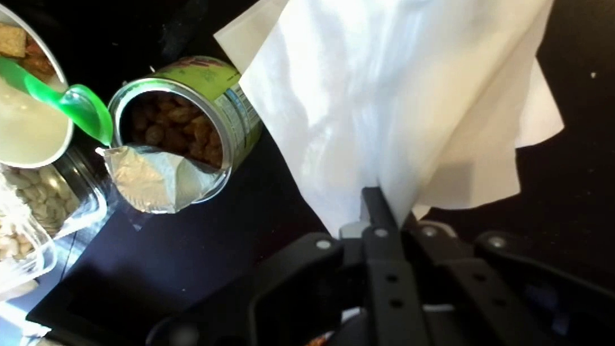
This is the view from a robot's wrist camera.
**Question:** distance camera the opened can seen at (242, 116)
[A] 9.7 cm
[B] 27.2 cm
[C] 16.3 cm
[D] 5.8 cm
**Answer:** B

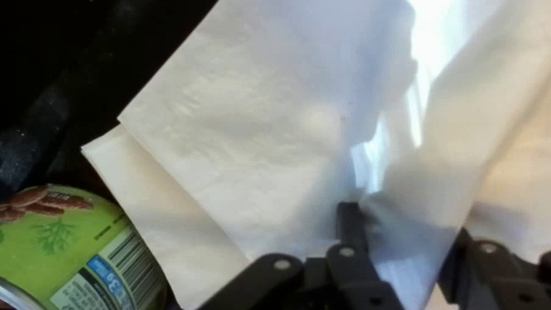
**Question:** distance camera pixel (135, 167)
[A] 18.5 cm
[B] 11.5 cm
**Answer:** A

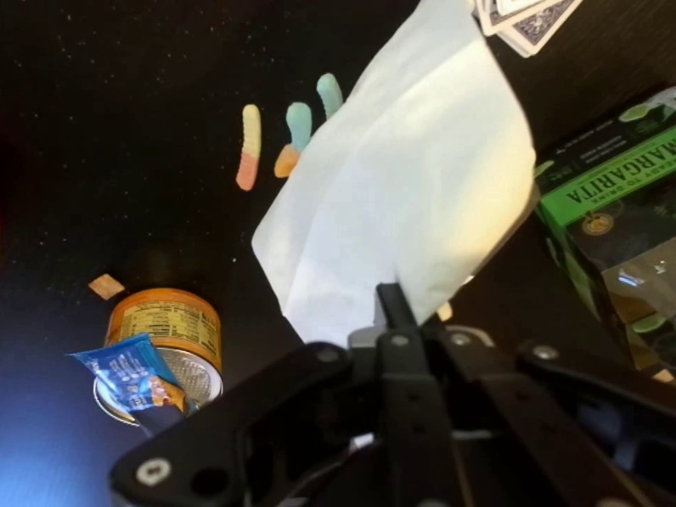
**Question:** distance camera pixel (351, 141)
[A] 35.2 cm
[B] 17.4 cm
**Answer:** B

